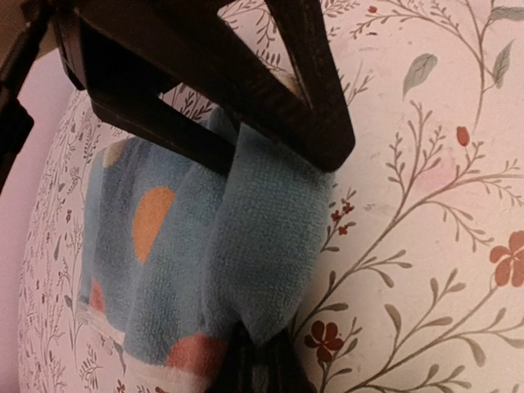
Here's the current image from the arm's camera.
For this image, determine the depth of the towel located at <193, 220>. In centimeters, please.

11.5 cm, roughly.

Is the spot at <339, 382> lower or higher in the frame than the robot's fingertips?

The spot at <339, 382> is lower in the frame.

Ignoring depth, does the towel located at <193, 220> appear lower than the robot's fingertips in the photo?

No.

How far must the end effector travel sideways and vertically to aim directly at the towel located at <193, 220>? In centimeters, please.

I'd say 2.8 cm to the left and 2.7 cm up.

